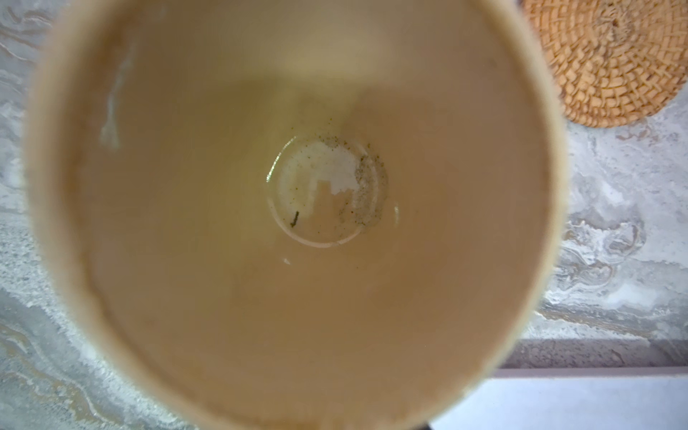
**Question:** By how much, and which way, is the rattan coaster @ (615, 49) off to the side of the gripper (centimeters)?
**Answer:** Relative to the jaws, the side-to-side position of the rattan coaster @ (615, 49) is 15.2 cm to the right.

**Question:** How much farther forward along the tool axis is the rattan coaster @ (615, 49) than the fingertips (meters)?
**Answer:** The along-axis distance from the fingertips to the rattan coaster @ (615, 49) works out to 0.094 m.

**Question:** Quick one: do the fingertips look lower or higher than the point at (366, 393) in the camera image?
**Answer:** The fingertips are higher in the camera image.

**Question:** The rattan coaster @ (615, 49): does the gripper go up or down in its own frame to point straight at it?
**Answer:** For pointing at the rattan coaster @ (615, 49), the required vertical shift in the tool frame is up.

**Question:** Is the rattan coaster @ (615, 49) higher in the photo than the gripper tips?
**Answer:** Yes.

